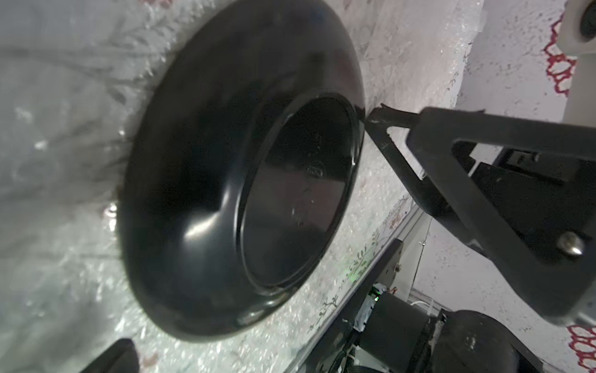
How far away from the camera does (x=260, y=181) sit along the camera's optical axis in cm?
11.2

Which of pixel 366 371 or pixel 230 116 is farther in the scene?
pixel 366 371

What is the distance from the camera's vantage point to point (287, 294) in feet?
0.506

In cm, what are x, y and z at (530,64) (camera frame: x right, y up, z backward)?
(32.0, 15.9, -43.2)

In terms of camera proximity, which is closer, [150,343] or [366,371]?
[150,343]

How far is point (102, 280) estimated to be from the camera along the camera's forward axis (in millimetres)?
88

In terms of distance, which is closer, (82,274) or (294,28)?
(82,274)

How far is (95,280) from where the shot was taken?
86 mm

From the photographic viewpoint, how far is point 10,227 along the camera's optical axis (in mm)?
67

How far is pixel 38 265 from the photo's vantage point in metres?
0.074

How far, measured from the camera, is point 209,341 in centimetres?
13.2

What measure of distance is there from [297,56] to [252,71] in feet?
0.071

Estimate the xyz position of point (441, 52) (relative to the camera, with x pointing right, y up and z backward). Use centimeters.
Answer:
(12.0, 10.6, -26.1)

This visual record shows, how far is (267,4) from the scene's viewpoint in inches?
3.94

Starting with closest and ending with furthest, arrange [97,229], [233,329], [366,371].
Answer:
[97,229], [233,329], [366,371]

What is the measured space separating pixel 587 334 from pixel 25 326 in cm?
71.5

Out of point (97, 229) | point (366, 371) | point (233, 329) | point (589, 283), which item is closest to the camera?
point (97, 229)

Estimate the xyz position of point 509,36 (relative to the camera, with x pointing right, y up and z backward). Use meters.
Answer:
(0.293, 0.195, -0.432)

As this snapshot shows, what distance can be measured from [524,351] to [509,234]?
0.247 m

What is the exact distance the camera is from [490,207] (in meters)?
0.114

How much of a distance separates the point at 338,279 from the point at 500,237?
6.26 inches

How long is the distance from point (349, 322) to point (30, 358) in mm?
263
